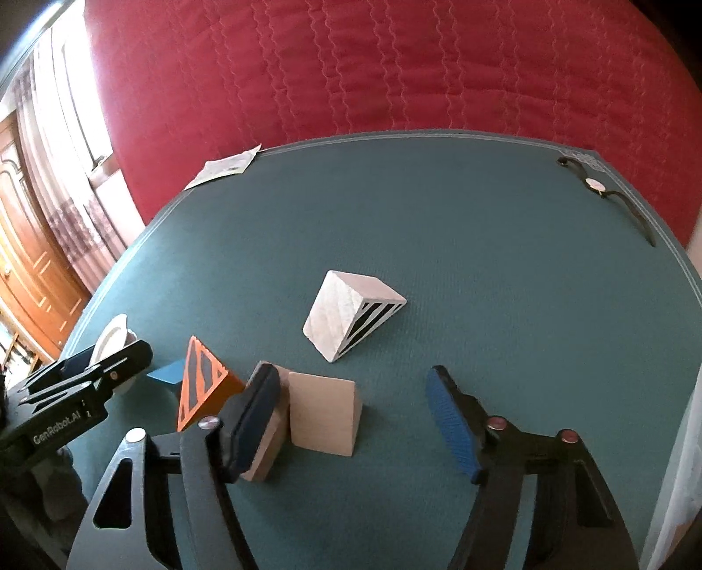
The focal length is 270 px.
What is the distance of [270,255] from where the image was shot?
21.0 cm

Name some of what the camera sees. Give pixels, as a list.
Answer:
- wooden door (31, 263)

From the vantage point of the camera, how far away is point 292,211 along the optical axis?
251 millimetres

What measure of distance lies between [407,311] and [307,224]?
0.419ft

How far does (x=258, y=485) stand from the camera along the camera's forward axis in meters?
0.100

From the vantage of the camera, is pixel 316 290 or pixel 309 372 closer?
pixel 309 372

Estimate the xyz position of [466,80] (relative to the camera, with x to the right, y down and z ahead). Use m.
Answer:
(0.180, -0.341, 0.294)

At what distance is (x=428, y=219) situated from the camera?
0.204m

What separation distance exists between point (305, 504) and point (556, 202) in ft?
1.002

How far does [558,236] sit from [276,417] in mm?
232

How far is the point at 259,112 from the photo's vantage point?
0.399 meters

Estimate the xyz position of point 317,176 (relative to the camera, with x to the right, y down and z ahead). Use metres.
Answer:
(-0.041, -0.141, 0.295)

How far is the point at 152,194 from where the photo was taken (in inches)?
22.94

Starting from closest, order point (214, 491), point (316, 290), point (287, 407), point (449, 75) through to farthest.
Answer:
point (214, 491) → point (287, 407) → point (316, 290) → point (449, 75)

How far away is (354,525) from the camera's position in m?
0.083

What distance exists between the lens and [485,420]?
7.3 cm

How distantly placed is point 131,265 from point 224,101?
14.29 inches

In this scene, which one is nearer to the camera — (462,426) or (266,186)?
(462,426)
